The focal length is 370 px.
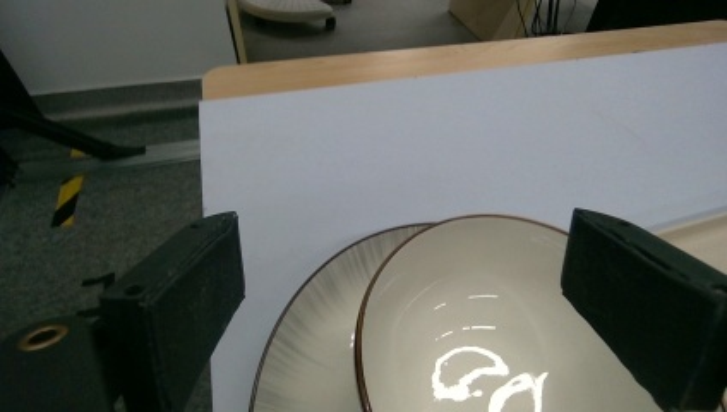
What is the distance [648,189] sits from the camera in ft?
0.928

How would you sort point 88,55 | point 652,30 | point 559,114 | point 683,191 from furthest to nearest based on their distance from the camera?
point 88,55
point 652,30
point 559,114
point 683,191

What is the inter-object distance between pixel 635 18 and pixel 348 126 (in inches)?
52.22

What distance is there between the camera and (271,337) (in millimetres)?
158

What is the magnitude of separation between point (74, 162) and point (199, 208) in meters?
0.436

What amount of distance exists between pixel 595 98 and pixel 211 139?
0.361 m

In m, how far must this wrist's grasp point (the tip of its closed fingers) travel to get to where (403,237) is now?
0.093

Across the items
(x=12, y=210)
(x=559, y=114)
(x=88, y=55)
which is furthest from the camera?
(x=88, y=55)

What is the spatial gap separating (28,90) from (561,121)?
1472 millimetres

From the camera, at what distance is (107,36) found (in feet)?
3.644

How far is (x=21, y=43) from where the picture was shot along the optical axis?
1052mm

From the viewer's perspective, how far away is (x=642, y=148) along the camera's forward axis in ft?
1.040

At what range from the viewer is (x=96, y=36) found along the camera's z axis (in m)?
1.102

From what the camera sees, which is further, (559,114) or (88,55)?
(88,55)

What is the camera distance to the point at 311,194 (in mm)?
259

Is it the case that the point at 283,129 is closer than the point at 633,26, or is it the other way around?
the point at 283,129

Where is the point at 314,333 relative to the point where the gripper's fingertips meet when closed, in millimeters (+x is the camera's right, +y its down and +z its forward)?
(-33, 53, 64)

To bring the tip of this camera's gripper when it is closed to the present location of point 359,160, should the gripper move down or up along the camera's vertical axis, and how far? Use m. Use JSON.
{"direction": "up", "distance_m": 0.043}

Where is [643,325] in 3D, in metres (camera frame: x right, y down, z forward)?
(0.056, 0.024, 0.073)

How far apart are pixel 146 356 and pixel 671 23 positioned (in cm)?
146.7

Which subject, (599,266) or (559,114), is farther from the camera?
(559,114)

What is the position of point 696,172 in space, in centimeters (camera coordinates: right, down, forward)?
(27.1, -2.8, 30.1)

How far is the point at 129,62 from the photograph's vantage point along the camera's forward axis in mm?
1174

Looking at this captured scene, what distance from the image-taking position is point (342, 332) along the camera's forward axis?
18.6 centimetres

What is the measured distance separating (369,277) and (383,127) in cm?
15.6

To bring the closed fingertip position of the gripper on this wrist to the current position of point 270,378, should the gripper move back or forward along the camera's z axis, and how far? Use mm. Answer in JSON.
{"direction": "forward", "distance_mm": 39}

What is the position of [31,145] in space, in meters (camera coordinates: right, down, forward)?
(-1.001, -0.185, 1.113)
